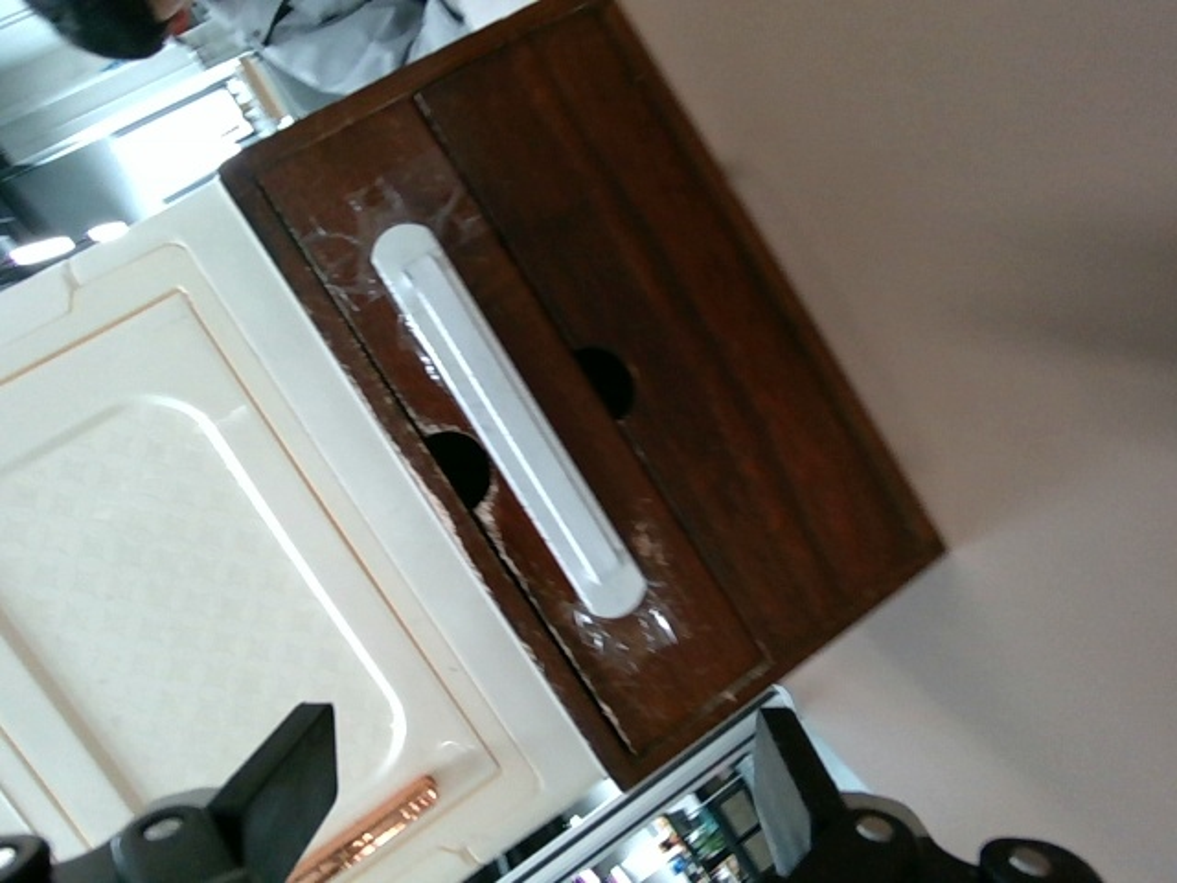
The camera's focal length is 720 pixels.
[request] What depth does the camera see the long white bar handle at (431, 295) at? (in centimeters) Return JSON.
[reply] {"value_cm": 30}
[request] Whats the length of the long white bar handle at (431, 295)
(in centimeters) Return JSON.
[reply] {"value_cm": 21}
